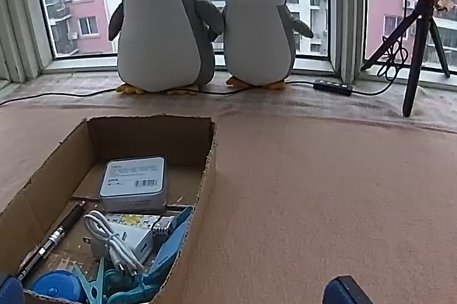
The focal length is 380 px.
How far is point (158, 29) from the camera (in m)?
0.607
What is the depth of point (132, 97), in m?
0.671
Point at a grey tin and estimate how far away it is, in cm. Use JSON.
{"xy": [135, 182], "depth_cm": 39.4}
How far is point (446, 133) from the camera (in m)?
0.456
